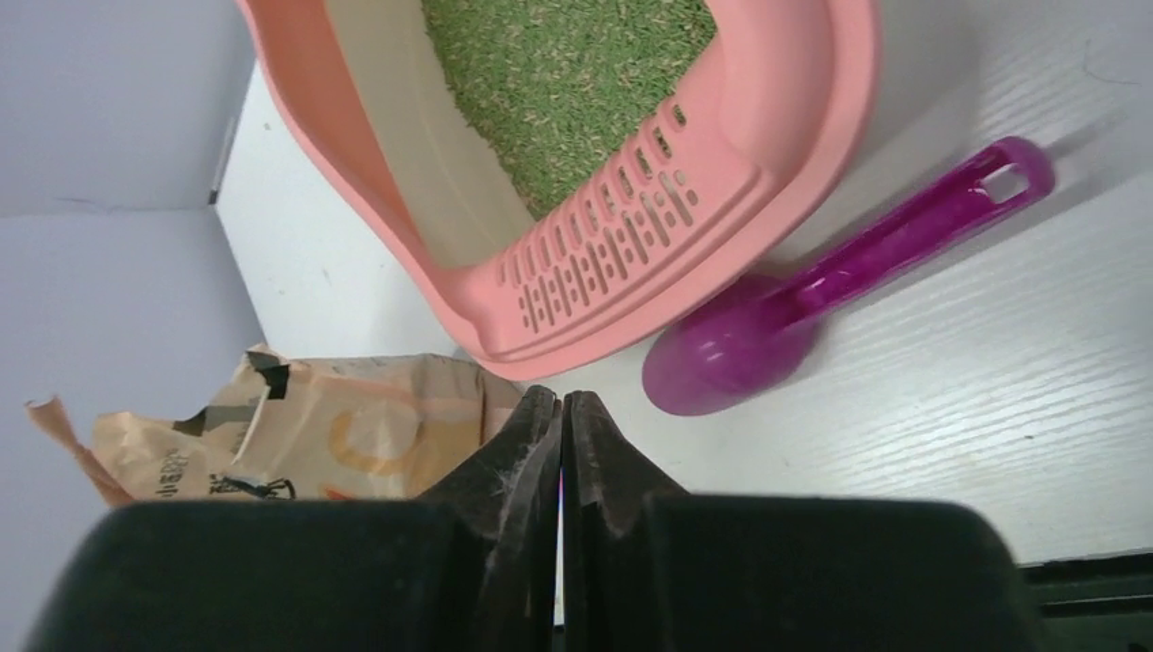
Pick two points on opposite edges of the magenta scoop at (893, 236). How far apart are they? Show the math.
True span ≈ 20.3 cm
Edges: (655, 404), (1028, 141)
Span in the image = √((1028 − 655)² + (404 − 141)²) = 456 px
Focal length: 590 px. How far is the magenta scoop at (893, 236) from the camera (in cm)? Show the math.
Depth = focal length × true span / span in the image = 590 × 20.3 / 456 = 26.3 cm
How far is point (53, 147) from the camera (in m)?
0.728
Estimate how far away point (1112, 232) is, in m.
0.209
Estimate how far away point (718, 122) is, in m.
0.201
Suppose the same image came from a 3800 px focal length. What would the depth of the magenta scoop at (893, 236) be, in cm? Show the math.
Depth = focal length × true span / span in the image = 3800 × 20.3 / 456 = 169.2 cm
